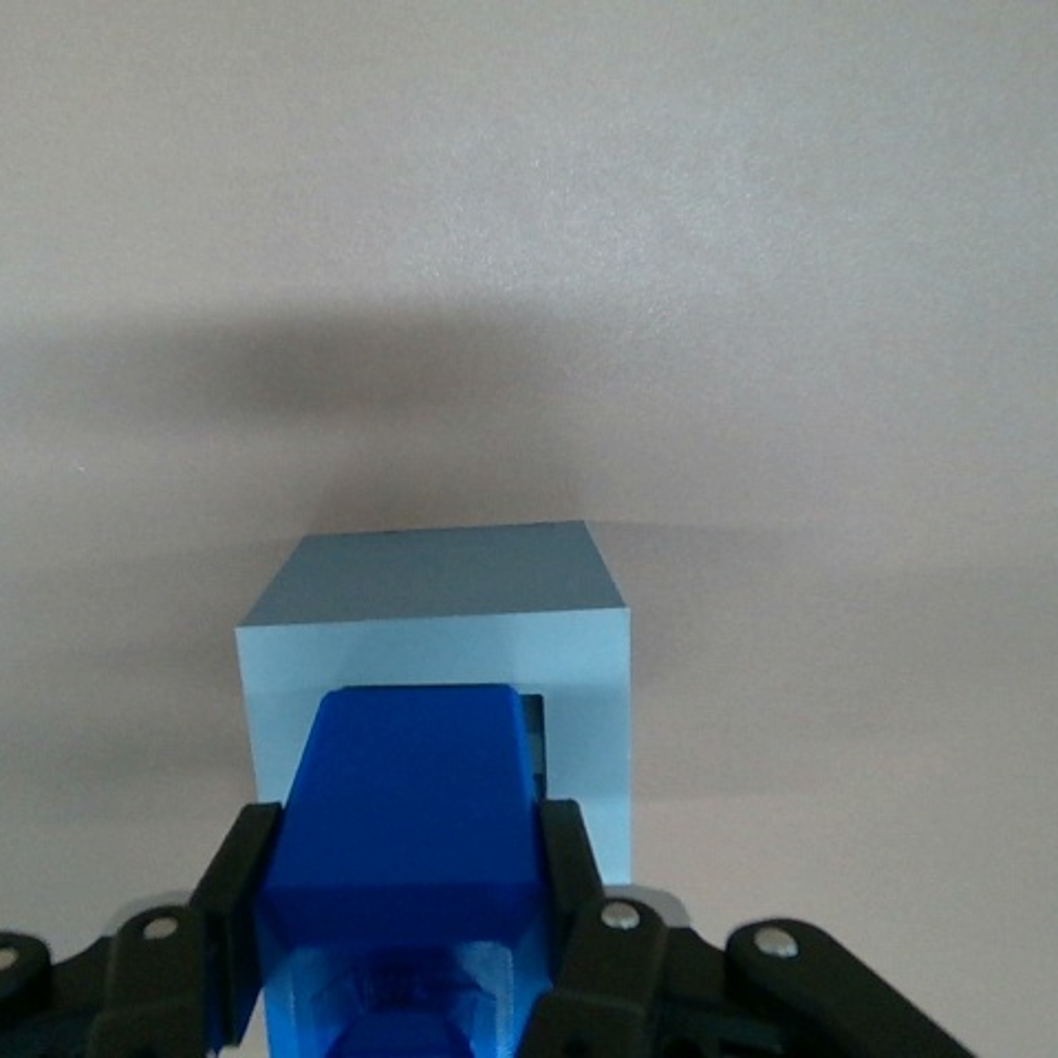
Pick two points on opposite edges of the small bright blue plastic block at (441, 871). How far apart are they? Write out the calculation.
True span ≈ 4.1 cm
Edges: (267, 871), (543, 871)
Apparent span = 543 - 267 = 276 px
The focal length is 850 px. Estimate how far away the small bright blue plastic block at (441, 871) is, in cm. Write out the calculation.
Depth = focal length × true span / apparent span = 850 × 4.1 / 276 = 12.6 cm
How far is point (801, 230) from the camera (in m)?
0.251
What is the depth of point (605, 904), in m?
0.108
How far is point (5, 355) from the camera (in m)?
0.259
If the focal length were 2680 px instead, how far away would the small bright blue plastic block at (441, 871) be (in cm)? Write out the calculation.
Depth = focal length × true span / apparent span = 2680 × 4.1 / 276 = 39.8 cm
